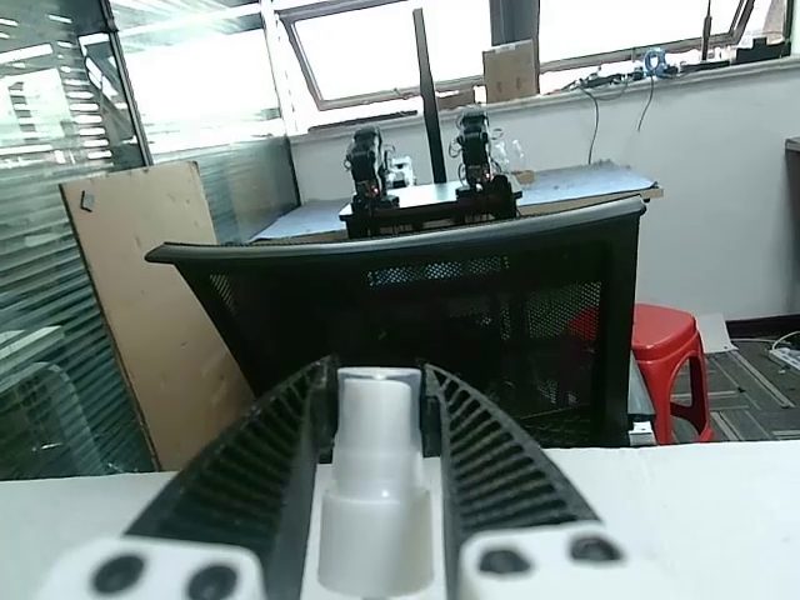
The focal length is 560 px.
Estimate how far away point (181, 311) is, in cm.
142.6
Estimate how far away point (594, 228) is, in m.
0.486
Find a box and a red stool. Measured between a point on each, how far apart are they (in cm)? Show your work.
Box: pixel (509, 63), depth: about 204.4 cm
Red stool: pixel (668, 340), depth: about 138.7 cm
Gap in the image plane: about 99.4 cm
Depth gap = 204.4 - 138.7 = 65.7 cm
Straight-line distance = sqrt(gap in the image plane^2 + depth gap^2) = sqrt(99.4^2 + 65.7^2) = 119.2 cm
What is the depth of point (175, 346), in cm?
139.0
